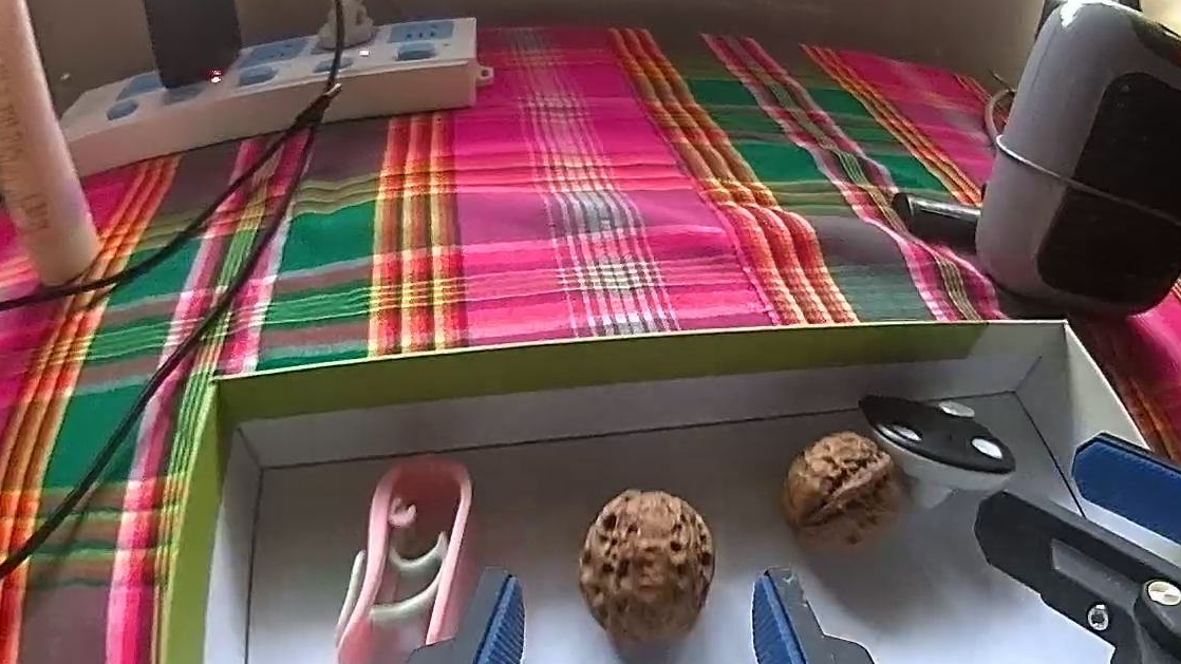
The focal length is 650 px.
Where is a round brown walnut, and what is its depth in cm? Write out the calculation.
Pixel: (645, 563)
Opposite edges: (643, 641), (651, 491)
Size in pixels = sqrt((651 - 643)**2 + (641 - 491)**2) = 150 px
Real size ~ 3.0 cm
Depth = focal length * real size / size in pixels = 650 * 3.0 / 150 = 13.0 cm
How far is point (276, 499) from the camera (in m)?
0.144
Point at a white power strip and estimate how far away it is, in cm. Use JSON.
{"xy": [416, 68], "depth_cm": 25.9}
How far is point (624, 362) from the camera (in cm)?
14.9
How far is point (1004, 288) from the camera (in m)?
0.238
